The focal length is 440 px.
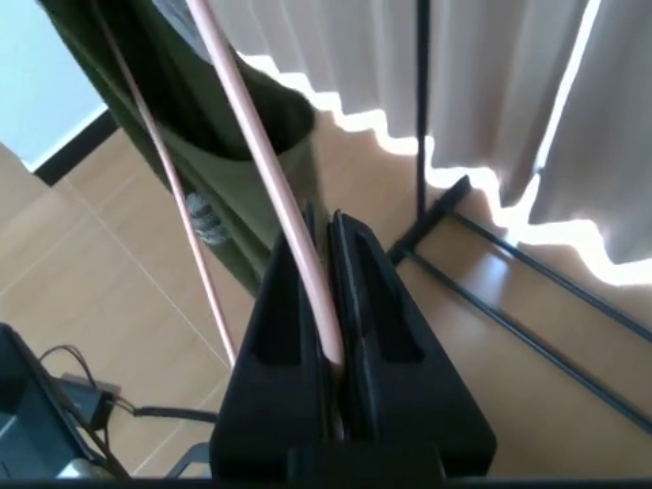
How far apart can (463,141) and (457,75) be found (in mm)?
181

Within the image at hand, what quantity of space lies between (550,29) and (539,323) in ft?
1.892

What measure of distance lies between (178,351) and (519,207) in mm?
930

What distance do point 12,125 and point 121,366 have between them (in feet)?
3.079

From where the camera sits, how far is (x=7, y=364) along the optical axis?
430 mm

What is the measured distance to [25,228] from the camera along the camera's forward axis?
1.528 meters

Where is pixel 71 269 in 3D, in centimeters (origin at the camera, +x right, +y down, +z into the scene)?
(-83.7, 8.4, 138.8)

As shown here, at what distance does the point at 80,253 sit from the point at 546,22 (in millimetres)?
1401

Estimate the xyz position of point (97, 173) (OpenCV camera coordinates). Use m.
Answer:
(-0.836, -0.260, 1.553)

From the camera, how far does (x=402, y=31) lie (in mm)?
872

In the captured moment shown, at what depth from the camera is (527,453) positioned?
33.94 inches

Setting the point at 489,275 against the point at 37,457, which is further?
the point at 489,275

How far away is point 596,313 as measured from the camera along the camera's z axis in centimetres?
94.3

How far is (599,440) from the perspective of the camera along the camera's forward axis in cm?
84.7

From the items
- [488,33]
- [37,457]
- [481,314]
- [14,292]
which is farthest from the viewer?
[14,292]

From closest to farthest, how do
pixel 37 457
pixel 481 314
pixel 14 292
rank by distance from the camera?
pixel 37 457
pixel 481 314
pixel 14 292

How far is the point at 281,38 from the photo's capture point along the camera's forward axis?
1147mm

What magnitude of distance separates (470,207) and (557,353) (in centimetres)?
37.5

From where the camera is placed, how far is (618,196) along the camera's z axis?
0.861 meters

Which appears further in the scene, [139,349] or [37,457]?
[139,349]

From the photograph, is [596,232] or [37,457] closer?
[37,457]

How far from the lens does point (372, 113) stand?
120.4 cm

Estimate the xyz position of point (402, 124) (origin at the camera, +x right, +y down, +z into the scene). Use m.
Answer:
(0.189, -0.297, 1.116)
